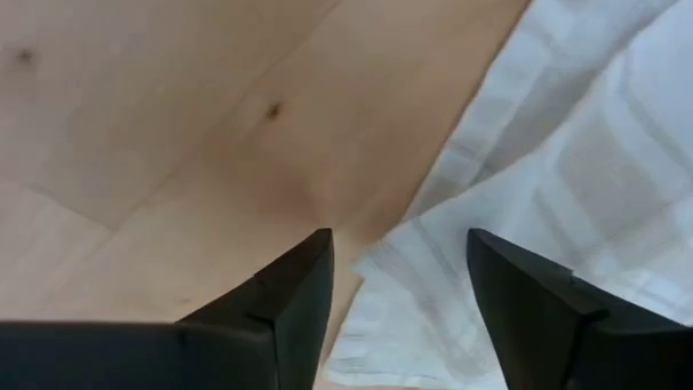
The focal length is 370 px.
to point at the towel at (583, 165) how must the gripper move in left right and up down
No need to be exact. Right 0.07 m and up 0.02 m
remaining TCP advance to the towel? No need to be exact. 0.03 m
